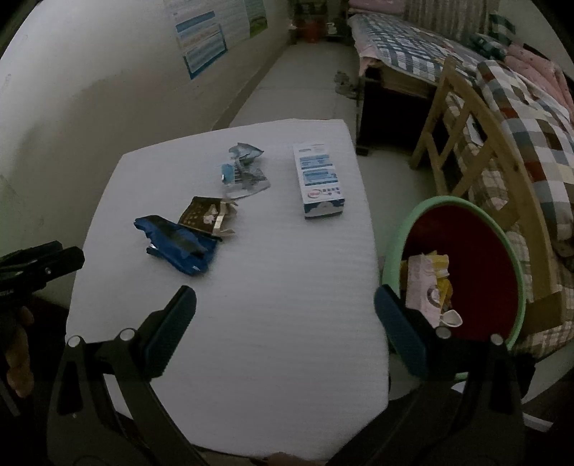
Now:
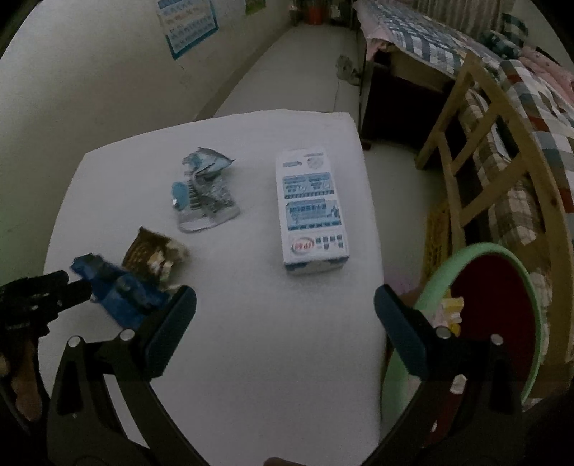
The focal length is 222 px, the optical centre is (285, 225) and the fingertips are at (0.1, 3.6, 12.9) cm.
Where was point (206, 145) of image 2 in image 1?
[243, 141]
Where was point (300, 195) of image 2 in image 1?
[311, 167]
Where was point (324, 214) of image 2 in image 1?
[326, 177]
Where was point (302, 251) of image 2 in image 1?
[314, 196]
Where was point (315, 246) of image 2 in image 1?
[322, 193]
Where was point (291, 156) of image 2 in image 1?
[303, 146]
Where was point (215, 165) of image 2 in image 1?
[250, 154]
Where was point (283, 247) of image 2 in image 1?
[303, 195]
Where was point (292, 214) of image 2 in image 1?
[307, 177]
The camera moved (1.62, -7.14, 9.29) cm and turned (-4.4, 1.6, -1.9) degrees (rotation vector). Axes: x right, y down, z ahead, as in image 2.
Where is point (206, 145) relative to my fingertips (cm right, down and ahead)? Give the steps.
Same point in image 1: (243, 141)
Lens distortion: too large to triangulate
Estimated depth: about 26.9 cm
Right of the camera: about -10.6 cm
Down from the camera: about -10.7 cm
From the fingertips = (right, down, depth) - fingertips = (-10.6, -10.7, 26.9) - (0.1, 3.6, 12.9) = (-10.7, -14.3, 14.0) cm
Is that point where the fingertips would close? no
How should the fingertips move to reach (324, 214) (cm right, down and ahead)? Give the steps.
Same point in image 1: (326, 177)
Lens distortion: small
Corrected for the turn = (326, 177) rotated by (4.4, -1.6, 1.9) degrees = (322, 160)
Disparity in y = 160 - 214 = -54 px
Pixels from centre = 160 - 225 = -65 px
Depth = (focal length * move down - pixels from centre * move ahead) / disparity = (222 * (-7.14) - (-65) * 9.29) / (-54) = (-1585.08 - (-603.85)) / (-54) = -981.23 / (-54) = 18.2 cm
Right of the camera = (x - centre x) * depth / focal length = (324 - 285) * 18.2 / 222 = 3.2 cm
Down from the camera = (y - centre y) * depth / focal length = (214 - 225) * 18.2 / 222 = -0.9 cm
From the fingertips = (right, down, depth) - fingertips = (3.2, -0.9, 18.2) - (0.1, 3.6, 12.9) = (3.1, -4.5, 5.3) cm
Is that point where the fingertips would close? no
